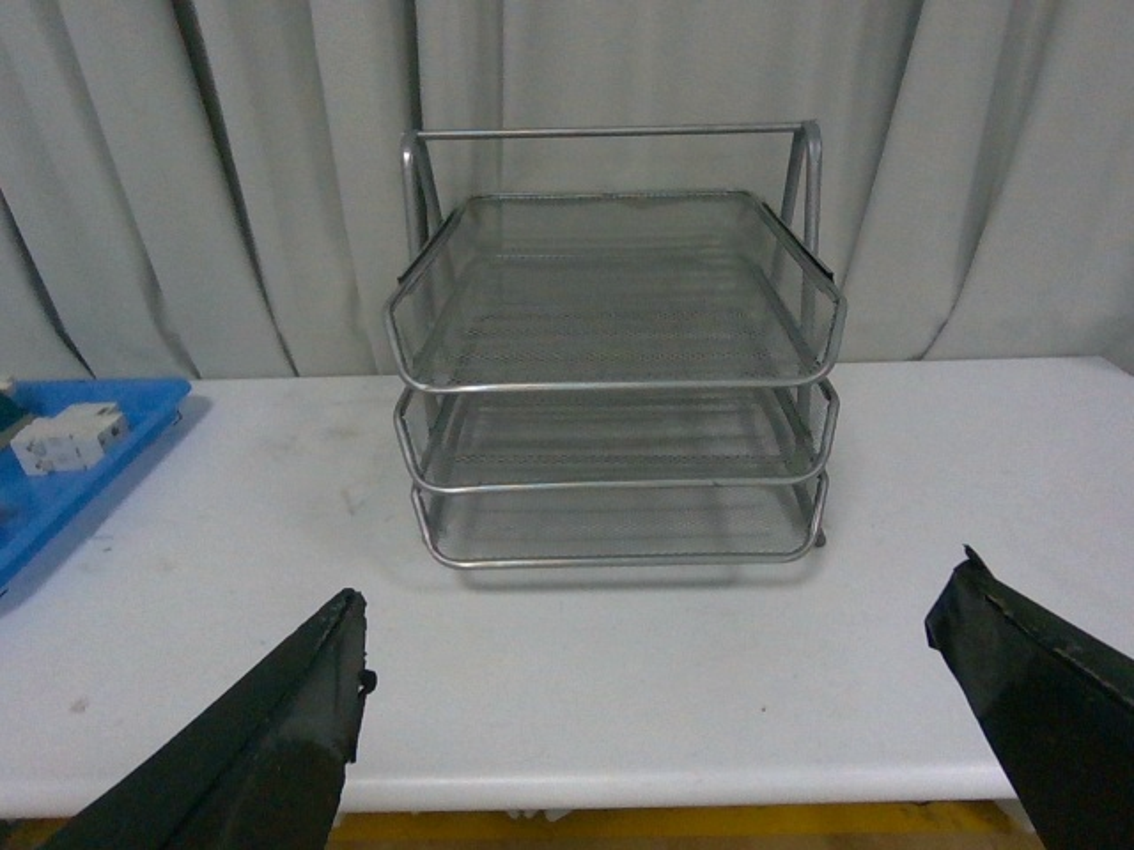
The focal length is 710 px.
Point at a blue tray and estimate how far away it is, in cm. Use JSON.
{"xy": [38, 503], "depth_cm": 57.7}
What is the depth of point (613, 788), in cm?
35.9
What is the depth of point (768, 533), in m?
0.525
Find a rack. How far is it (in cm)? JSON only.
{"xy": [706, 309], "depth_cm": 65.5}
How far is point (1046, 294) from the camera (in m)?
0.675
